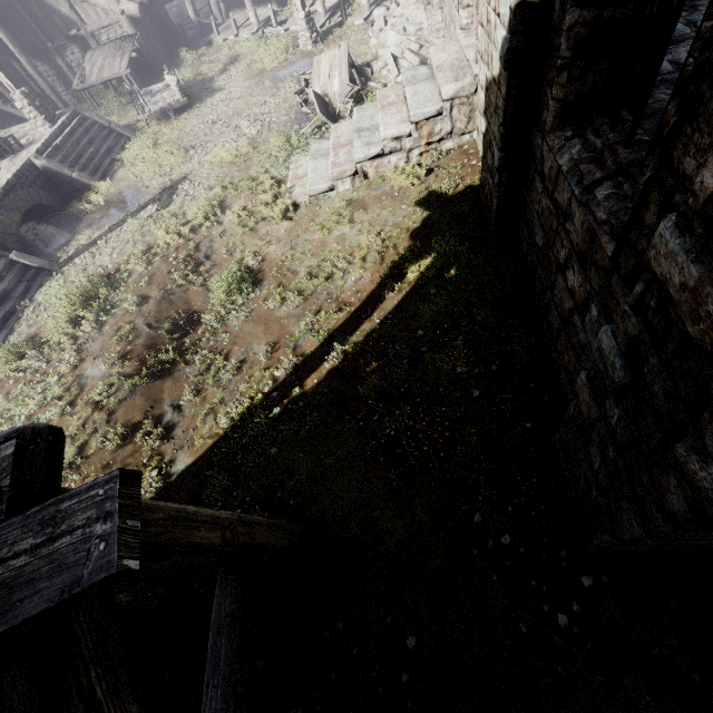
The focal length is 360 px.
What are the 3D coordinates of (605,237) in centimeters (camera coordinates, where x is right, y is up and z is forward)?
(223, 106, 319)

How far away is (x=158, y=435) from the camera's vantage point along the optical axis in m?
7.11

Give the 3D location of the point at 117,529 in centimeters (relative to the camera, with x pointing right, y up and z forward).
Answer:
(-101, -73, 150)

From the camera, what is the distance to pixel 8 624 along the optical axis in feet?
4.52

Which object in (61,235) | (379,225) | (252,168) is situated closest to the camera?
(379,225)

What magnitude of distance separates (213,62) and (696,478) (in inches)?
983

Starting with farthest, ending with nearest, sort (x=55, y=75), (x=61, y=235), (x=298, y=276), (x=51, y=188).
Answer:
(x=55, y=75) > (x=51, y=188) > (x=61, y=235) > (x=298, y=276)

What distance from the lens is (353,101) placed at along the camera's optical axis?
11773mm

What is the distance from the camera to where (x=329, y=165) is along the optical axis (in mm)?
9367

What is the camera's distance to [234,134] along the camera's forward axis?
13172 mm

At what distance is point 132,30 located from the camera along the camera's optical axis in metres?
18.4

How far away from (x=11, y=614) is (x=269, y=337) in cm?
667

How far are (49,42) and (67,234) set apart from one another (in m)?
15.2

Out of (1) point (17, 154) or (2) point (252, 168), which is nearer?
(2) point (252, 168)

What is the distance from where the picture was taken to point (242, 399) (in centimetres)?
685

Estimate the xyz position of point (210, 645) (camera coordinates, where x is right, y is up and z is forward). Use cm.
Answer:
(-119, -236, 291)

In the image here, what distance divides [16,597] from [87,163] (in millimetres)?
17339

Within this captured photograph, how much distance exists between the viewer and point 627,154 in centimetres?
329

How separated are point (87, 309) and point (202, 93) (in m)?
13.5

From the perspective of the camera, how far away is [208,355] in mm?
8195

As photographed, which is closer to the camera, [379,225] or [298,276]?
[379,225]

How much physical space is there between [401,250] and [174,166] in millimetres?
10398

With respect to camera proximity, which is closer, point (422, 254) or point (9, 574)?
point (9, 574)
